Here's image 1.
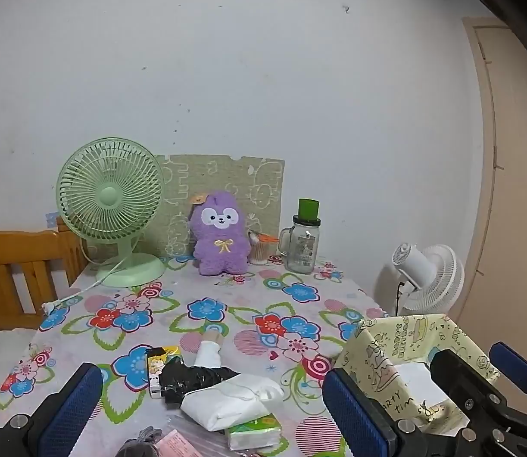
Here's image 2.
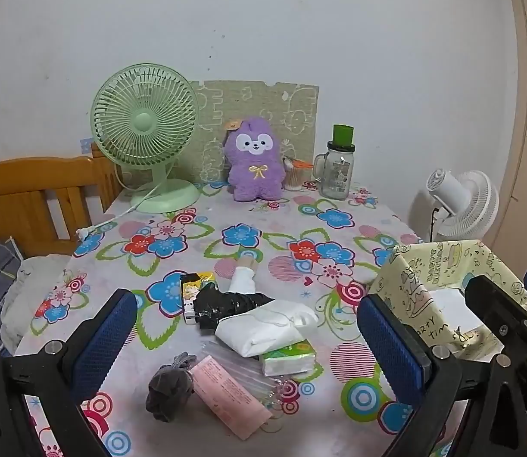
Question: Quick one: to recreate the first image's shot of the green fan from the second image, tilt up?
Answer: Yes

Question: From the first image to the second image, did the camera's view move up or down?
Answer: Down

